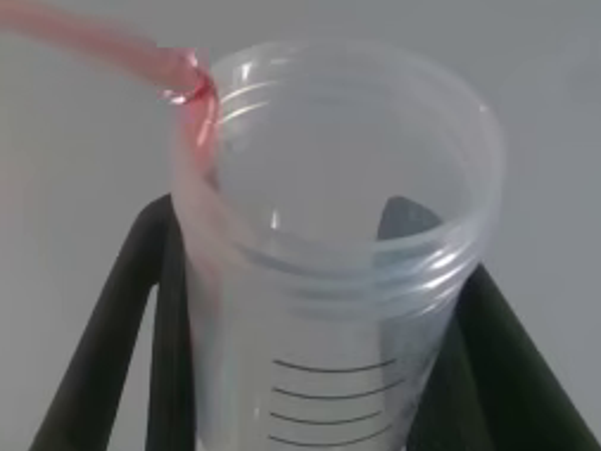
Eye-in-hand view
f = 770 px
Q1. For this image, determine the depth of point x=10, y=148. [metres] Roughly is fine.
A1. Approx. 0.29 m.

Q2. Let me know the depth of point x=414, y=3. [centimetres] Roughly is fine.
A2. Approx. 27 cm.

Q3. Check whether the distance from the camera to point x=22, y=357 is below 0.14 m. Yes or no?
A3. No.

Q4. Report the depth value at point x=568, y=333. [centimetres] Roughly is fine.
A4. Approx. 32 cm.

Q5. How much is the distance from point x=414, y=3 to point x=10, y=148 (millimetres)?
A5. Approx. 157 mm.

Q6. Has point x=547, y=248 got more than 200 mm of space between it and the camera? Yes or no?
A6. Yes.

